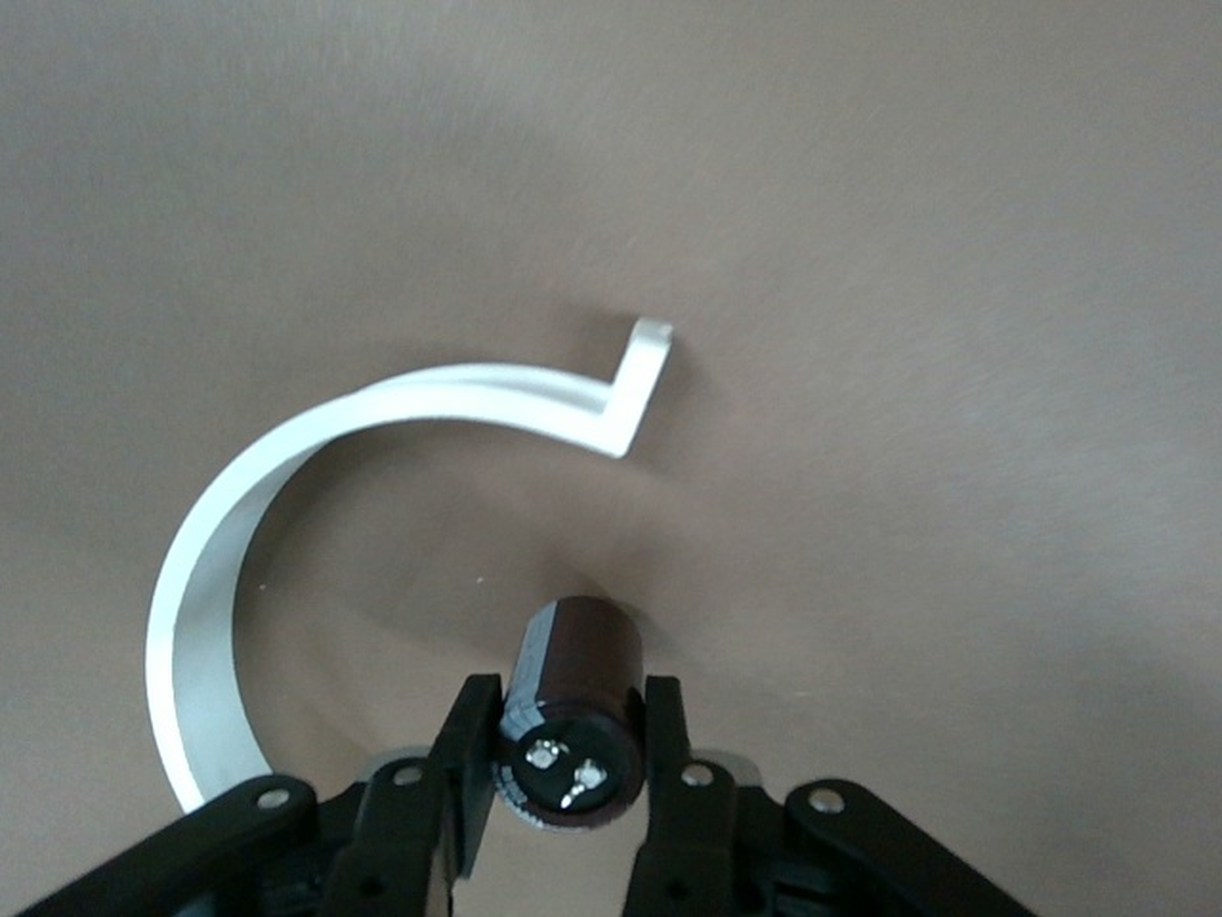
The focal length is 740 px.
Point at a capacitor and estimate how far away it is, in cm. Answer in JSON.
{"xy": [568, 711], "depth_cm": 13.1}
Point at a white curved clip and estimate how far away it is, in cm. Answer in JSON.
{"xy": [245, 501], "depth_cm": 16.2}
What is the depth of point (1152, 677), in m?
0.177
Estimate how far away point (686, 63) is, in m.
0.155
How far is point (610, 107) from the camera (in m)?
0.158
